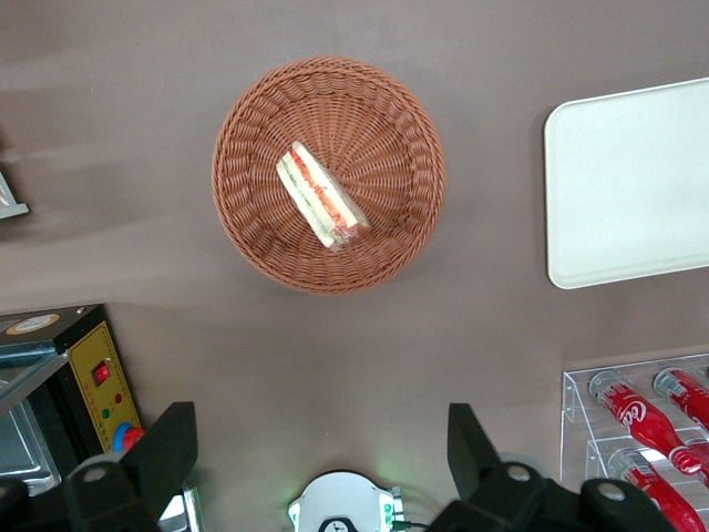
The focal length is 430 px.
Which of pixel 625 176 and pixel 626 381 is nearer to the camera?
pixel 625 176

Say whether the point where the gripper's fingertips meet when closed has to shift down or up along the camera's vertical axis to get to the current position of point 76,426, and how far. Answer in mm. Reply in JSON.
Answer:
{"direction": "down", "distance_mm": 149}

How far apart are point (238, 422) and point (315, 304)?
9.90 inches

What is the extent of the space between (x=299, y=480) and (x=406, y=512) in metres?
0.21

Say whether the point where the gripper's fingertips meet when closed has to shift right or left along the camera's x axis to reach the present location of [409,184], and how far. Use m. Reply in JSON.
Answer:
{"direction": "right", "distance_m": 0.082}

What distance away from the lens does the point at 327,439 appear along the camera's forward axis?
2.386ft

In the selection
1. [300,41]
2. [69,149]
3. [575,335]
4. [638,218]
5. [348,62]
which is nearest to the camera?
[348,62]

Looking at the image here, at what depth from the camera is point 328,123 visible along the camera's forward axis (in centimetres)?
55.1

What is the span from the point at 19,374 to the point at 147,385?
20.0 cm

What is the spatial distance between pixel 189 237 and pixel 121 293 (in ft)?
0.46

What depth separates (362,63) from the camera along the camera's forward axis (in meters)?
0.49

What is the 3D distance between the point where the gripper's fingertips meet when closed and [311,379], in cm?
54.3

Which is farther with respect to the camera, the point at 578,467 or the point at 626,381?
the point at 578,467

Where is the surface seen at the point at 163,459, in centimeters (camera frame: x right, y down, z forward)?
(-5.6, 5.4, 12.3)

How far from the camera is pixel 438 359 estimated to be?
26.85 inches

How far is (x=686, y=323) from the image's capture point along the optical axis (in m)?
0.67

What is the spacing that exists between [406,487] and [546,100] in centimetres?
66.2

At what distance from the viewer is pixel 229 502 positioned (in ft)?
2.52

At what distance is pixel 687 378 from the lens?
670 millimetres

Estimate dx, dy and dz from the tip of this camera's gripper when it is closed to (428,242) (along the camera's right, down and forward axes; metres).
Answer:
(0.104, -0.091, 0.399)

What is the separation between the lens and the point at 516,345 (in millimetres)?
677

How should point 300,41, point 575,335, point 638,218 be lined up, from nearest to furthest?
1. point 300,41
2. point 638,218
3. point 575,335

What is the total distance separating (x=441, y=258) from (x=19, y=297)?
0.63m

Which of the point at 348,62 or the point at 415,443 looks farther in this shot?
the point at 415,443

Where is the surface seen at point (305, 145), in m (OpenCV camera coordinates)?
(-0.068, -0.164, 0.559)

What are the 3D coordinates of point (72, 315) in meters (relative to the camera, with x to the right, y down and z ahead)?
(-0.399, 0.061, 0.597)

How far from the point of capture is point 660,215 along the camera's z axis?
0.61 meters
